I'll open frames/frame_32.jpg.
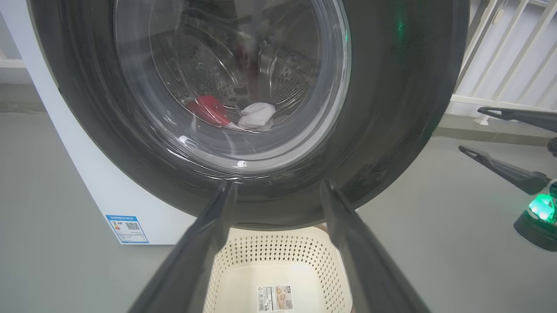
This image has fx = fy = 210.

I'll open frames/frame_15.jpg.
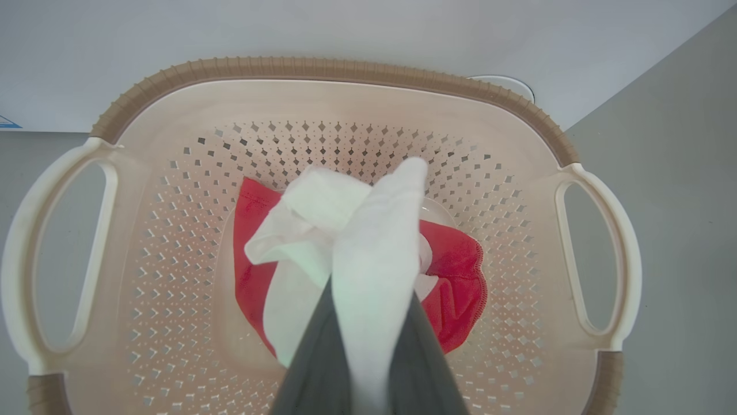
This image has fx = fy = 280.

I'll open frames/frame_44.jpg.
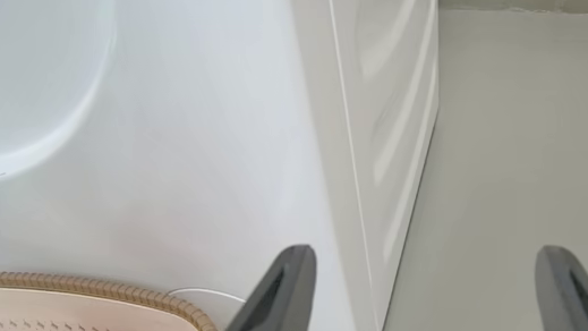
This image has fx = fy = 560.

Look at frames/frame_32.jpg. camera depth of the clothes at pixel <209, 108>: 0.452 metres
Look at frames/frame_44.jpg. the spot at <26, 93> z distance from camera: 0.385 metres
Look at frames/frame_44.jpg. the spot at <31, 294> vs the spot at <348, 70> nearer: The spot at <348, 70>
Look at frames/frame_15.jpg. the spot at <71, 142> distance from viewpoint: 0.288 metres
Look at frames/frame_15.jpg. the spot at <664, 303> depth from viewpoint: 0.377 metres
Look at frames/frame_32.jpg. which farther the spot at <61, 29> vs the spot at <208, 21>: The spot at <208, 21>
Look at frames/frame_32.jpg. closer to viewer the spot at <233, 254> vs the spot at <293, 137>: The spot at <293, 137>
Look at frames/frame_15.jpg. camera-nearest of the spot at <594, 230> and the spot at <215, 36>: The spot at <215, 36>
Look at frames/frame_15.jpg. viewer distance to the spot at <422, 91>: 0.209 metres
